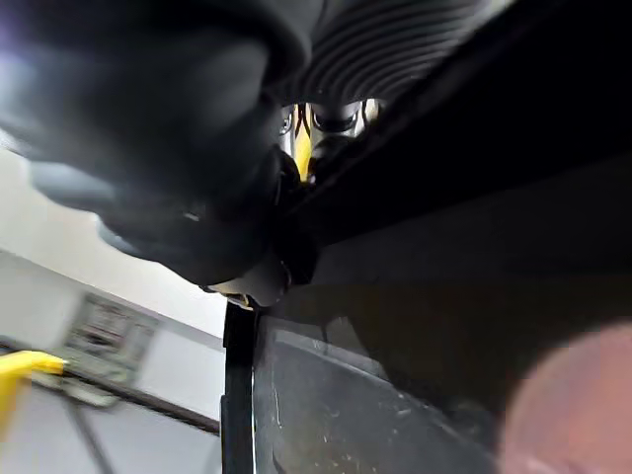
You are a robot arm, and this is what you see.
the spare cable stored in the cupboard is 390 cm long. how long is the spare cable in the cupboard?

the spare cable is 390 cm long.

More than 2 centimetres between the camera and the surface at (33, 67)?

Yes

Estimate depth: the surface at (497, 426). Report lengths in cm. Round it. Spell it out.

Six centimetres

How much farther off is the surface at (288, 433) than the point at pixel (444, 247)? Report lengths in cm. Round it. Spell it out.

Nine centimetres

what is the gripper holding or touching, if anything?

can't tell for sure from this view

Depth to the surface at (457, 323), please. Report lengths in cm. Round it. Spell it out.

Six centimetres

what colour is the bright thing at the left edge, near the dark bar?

yellow

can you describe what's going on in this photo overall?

it's a close-up, partly blurry view dominated by dark, glossy and ridged surfaces, with a big black panel on the right. there's a pale wall-like background on the left with a bit of yellow and a dark bar, and a blurry pinkish rounded shape sits in the bottom right corner. a small gap near the top shows some shiny metal and yellow bits.

